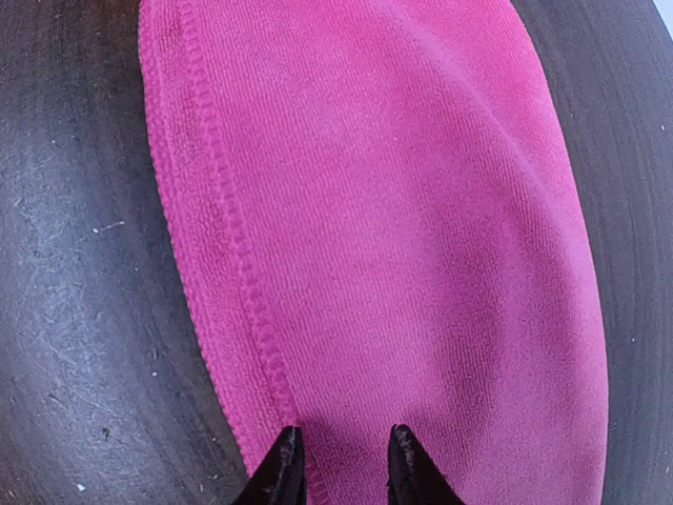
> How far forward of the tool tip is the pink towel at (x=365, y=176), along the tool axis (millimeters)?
Approximately 39 millimeters.
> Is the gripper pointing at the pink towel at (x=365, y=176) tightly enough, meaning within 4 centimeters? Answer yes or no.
No
